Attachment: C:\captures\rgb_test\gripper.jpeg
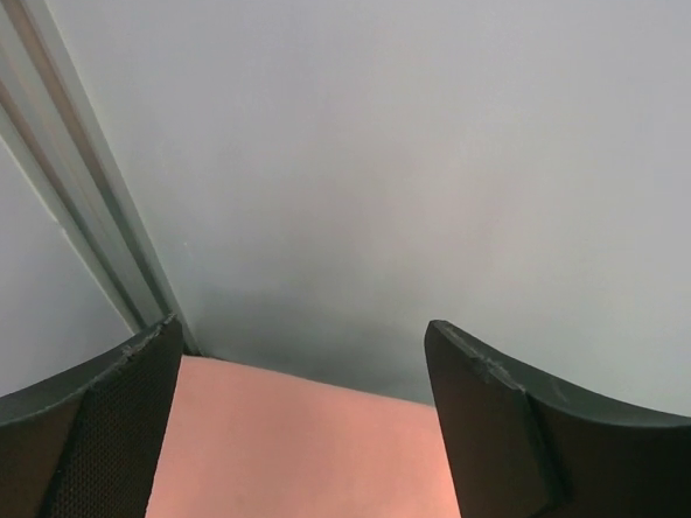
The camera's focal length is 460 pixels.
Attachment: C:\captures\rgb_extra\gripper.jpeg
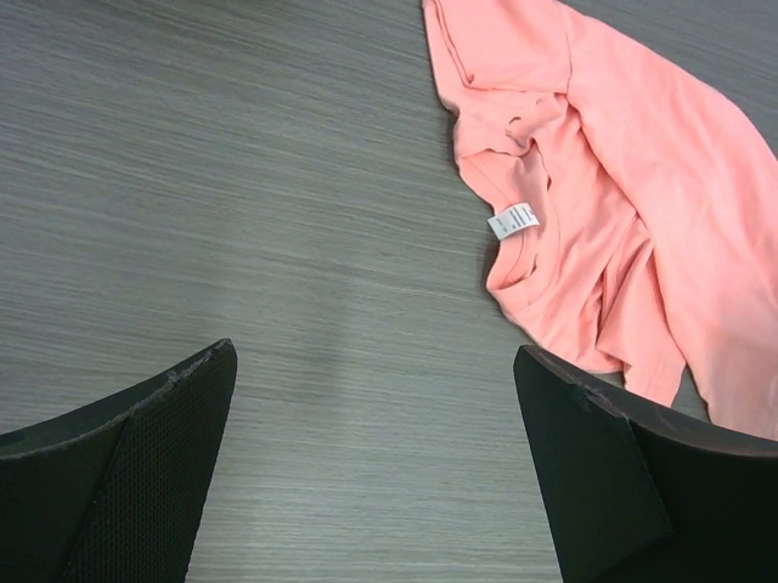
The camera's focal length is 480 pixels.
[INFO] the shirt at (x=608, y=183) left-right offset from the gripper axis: right 20 cm
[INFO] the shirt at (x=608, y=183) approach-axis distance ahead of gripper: 27 cm
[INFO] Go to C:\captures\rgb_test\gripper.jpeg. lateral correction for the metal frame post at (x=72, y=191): left
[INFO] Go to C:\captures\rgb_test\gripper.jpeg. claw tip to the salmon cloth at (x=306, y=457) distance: 13 cm
